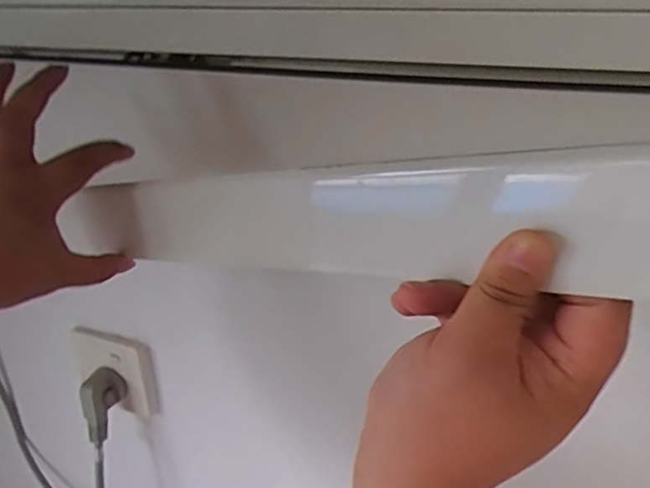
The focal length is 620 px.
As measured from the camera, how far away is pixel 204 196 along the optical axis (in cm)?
40.5

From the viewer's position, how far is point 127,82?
322 mm

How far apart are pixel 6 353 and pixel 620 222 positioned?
0.603 metres

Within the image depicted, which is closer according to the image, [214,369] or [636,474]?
[636,474]

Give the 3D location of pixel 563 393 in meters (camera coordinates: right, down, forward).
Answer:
(0.084, 0.053, 0.220)

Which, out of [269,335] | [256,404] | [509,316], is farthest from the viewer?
[256,404]

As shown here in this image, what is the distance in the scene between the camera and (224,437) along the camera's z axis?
780 mm

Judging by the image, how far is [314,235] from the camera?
55.3 centimetres

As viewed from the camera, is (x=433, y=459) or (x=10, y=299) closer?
(x=433, y=459)

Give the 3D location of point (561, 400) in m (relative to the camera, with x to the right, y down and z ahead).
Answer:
(0.083, 0.055, 0.220)

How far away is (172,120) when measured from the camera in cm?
39.2

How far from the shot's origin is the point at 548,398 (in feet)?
0.717

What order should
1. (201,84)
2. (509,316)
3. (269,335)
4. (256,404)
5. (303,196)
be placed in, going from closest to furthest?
(509,316) → (201,84) → (303,196) → (269,335) → (256,404)

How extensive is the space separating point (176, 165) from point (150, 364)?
25.1 centimetres

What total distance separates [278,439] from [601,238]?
2.174ft

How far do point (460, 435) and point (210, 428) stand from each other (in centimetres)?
60.6

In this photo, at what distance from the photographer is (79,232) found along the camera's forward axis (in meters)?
0.403

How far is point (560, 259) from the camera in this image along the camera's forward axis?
0.222 m

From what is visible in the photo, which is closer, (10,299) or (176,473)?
(10,299)

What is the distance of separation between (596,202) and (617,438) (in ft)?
1.230

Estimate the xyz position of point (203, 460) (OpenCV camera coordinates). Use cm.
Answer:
(-15.6, 27.8, 80.1)

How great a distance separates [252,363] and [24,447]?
287 mm

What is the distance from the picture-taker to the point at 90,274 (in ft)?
1.341
